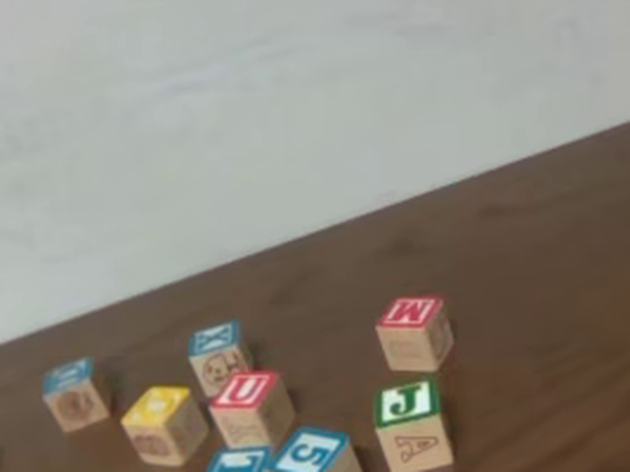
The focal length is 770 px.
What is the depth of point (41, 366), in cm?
56.4
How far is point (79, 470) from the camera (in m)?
0.44
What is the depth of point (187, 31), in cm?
54.8
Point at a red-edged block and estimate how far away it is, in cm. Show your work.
Position in the image: (253, 404)
Edges: (211, 409), (291, 409)
Span in the image = 291 - 211 = 80 px
True span ≈ 4.2 cm
Depth = focal length * true span / span in the image = 770 * 4.2 / 80 = 40.4 cm
